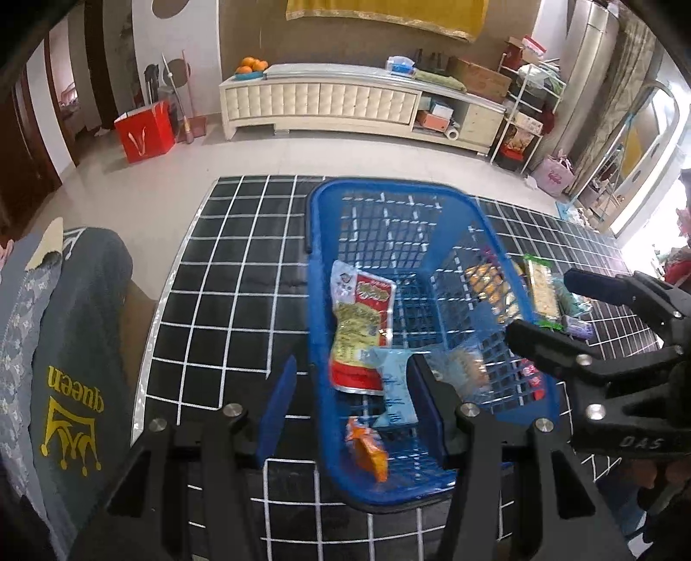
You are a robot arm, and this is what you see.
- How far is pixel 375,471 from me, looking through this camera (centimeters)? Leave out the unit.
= 13.9
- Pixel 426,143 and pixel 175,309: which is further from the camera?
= pixel 426,143
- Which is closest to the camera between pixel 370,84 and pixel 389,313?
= pixel 389,313
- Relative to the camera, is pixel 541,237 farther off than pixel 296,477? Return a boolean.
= true
